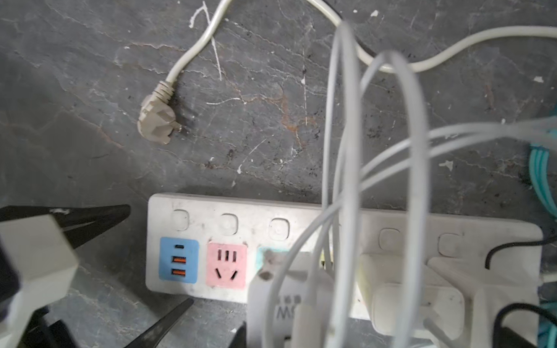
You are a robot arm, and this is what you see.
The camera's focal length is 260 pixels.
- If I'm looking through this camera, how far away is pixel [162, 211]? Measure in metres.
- approximately 0.219 m
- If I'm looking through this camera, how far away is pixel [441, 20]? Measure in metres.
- approximately 0.210 m
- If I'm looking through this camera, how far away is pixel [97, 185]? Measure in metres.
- approximately 0.269 m
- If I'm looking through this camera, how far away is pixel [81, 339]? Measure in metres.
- approximately 0.266 m
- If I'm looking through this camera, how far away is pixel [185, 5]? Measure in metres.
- approximately 0.256 m
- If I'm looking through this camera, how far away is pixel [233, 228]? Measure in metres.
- approximately 0.206 m
